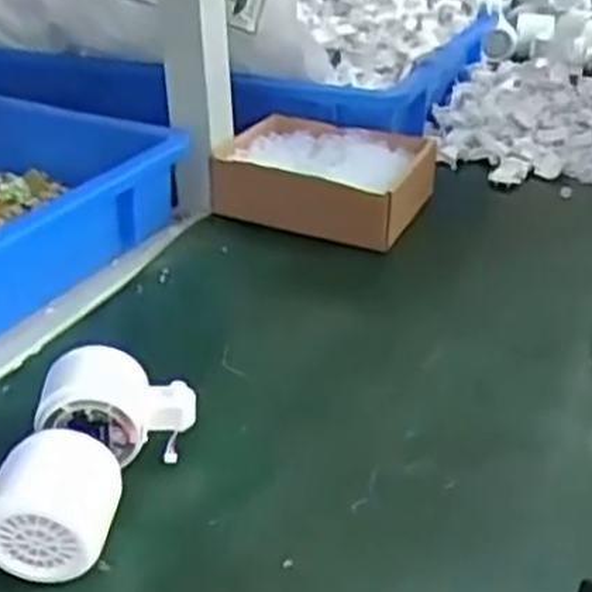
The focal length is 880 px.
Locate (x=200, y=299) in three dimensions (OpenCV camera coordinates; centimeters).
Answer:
(-7.3, 0.3, 68.0)

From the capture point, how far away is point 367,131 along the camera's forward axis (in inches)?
32.34

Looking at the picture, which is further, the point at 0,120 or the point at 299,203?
the point at 0,120

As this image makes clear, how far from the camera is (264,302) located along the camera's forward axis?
660 mm

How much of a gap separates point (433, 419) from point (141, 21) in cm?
52.4

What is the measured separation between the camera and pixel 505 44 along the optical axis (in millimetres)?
1182

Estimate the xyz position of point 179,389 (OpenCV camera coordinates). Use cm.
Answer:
(-6.7, 5.4, 51.0)

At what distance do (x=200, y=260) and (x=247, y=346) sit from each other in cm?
15.2

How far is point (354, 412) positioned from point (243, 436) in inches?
2.70

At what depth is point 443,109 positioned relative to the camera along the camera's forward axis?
96.1cm

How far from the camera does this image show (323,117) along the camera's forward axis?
857 millimetres

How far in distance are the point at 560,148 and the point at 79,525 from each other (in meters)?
0.650

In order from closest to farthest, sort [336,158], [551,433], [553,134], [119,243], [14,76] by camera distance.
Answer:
[551,433], [119,243], [336,158], [553,134], [14,76]

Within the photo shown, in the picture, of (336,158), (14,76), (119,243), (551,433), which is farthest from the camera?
(14,76)

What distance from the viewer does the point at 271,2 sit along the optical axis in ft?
2.778

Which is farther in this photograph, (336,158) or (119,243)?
(336,158)

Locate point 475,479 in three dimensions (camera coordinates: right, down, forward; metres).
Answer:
(0.099, 0.101, 0.480)

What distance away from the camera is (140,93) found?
986 mm

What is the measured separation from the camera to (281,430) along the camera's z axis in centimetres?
52.2

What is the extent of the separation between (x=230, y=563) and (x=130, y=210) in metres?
0.353

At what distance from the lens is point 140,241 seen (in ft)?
2.459

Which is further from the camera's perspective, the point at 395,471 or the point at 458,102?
the point at 458,102

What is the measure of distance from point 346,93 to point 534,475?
1.573ft
